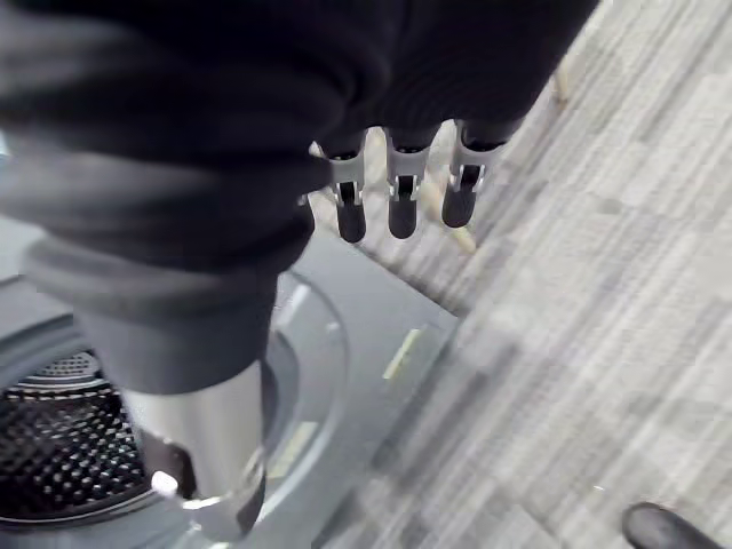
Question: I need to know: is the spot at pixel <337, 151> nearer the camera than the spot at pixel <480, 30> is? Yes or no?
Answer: No.

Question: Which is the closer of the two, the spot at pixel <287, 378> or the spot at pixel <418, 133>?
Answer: The spot at pixel <418, 133>.

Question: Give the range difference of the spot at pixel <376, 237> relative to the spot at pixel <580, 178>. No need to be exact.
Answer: Approx. 22 centimeters.

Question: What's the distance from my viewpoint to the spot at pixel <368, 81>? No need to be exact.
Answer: Approx. 6 centimeters.

